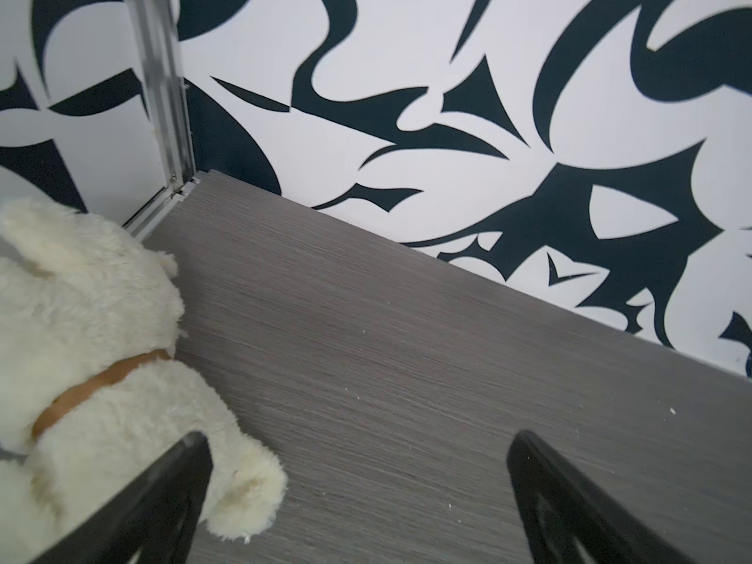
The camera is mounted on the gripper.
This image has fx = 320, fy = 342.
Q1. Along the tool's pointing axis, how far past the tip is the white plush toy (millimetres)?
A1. roughly 90 mm

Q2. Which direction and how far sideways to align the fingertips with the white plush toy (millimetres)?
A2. left 190 mm

